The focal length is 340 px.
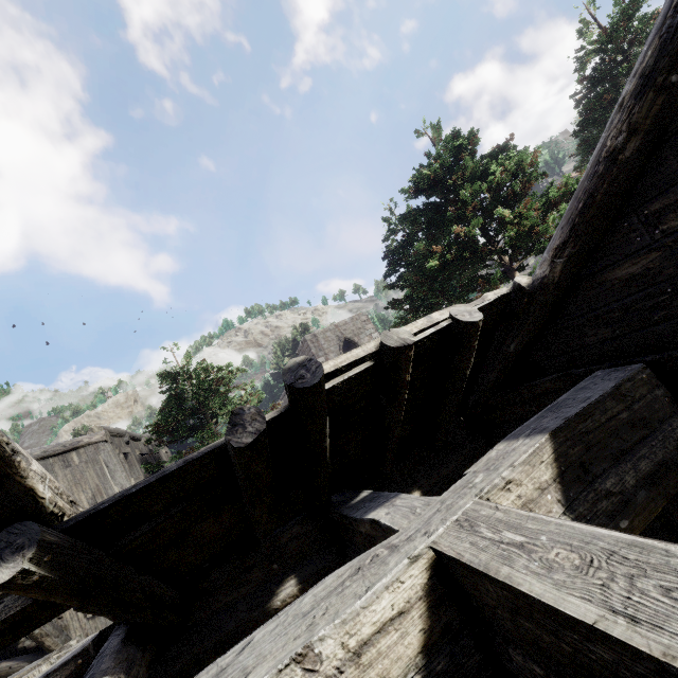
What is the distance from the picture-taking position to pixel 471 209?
9.53m

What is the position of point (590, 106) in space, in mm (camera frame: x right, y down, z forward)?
(9956, -9201, 13414)

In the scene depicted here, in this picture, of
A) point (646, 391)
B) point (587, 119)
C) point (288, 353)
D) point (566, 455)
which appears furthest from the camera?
point (288, 353)

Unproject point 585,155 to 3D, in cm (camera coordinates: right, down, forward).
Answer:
(1001, -747, 1377)

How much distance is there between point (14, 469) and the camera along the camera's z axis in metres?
1.79

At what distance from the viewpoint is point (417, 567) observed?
5.62 feet

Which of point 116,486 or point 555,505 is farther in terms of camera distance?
point 116,486

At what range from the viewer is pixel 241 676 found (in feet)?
4.90

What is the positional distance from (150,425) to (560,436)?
566 inches

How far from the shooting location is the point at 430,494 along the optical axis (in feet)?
14.4

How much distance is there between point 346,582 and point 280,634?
0.39 meters

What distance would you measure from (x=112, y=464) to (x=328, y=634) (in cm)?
1179

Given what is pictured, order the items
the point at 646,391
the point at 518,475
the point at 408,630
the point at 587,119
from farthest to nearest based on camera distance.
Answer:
the point at 587,119, the point at 646,391, the point at 518,475, the point at 408,630

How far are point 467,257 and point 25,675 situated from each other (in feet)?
34.1

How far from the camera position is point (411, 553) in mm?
1725

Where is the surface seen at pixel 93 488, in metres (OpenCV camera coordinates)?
(-7.40, 4.53, 10.23)

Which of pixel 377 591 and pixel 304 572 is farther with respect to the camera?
pixel 304 572

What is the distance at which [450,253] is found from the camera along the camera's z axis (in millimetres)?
8578

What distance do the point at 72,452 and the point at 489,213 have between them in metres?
15.1

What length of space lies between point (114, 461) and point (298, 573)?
972cm

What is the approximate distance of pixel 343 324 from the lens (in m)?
28.2

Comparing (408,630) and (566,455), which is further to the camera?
(566,455)

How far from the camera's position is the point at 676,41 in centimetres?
214
